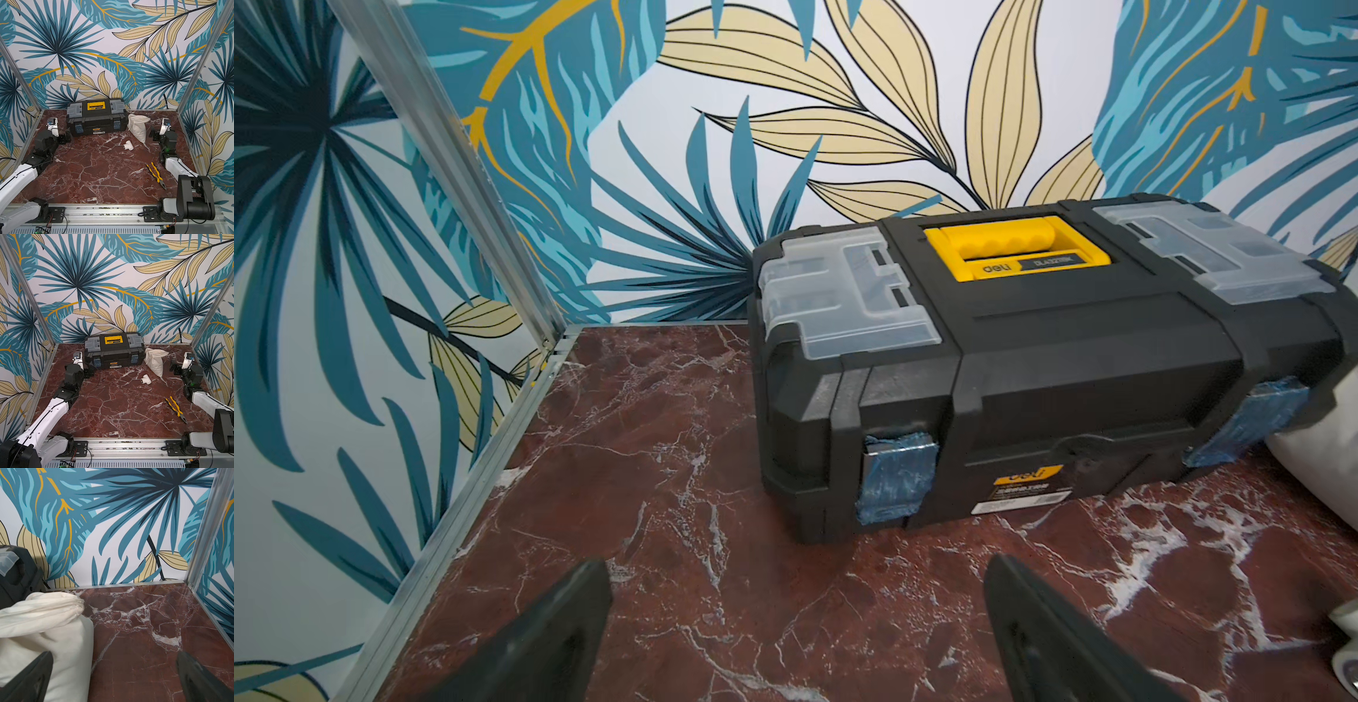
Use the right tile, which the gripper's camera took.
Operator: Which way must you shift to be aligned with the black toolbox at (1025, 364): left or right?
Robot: right
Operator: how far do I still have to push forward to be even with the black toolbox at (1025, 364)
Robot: 13.7 centimeters
